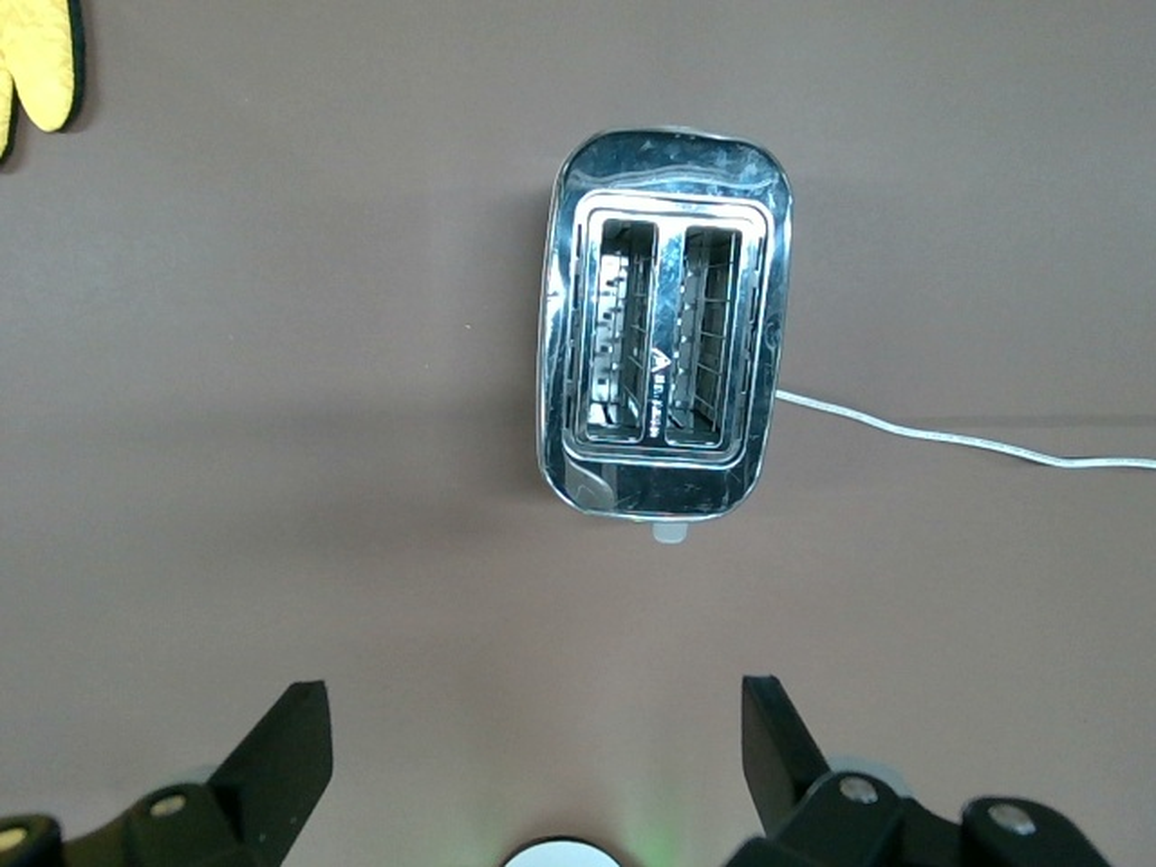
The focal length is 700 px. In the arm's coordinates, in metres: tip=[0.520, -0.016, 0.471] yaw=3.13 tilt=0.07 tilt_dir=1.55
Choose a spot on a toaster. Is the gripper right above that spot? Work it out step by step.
Toaster: pixel (665, 351)
Spot straight below the gripper: (561, 445)
Error right in the image: about 0.067 m
Error up in the image: about 0.061 m
Image right, in the arm's axes = (cos(yaw), sin(yaw)) = (cos(3.13), sin(3.13)) = (-1.000, 0.012)
Image up, in the arm's axes = (-sin(yaw), cos(yaw)) = (-0.012, -1.000)
Move = error right * image right + error up * image up = 0.067 * (-1.000, 0.012) + 0.061 * (-0.012, -1.000) = (-0.068, -0.060) m
New position = tip + move = (0.520, -0.016) + (-0.068, -0.060) = (0.452, -0.076) m
Length of the move = sqrt((-0.068)^2 + (-0.060)^2) = 0.091 m
Lined up (within 0.02 m)? 0.091 >= 0.02, so no
